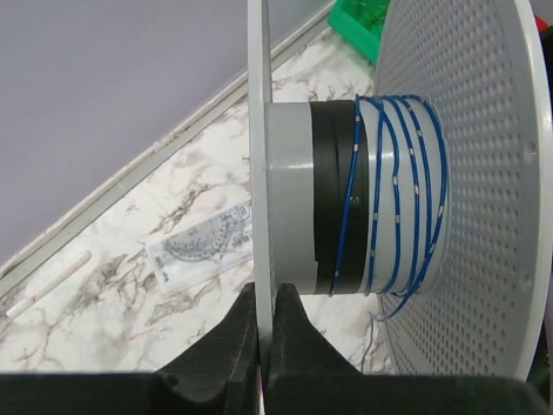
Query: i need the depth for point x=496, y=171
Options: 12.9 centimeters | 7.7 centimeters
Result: 12.9 centimeters
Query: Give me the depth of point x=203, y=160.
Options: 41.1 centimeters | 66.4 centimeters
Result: 66.4 centimeters
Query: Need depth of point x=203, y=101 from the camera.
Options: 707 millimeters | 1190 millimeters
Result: 707 millimeters
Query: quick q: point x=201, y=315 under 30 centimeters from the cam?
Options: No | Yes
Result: No
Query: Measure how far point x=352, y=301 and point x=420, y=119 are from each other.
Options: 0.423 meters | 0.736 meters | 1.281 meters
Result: 0.423 meters
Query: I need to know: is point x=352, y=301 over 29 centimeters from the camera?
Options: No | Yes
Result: Yes
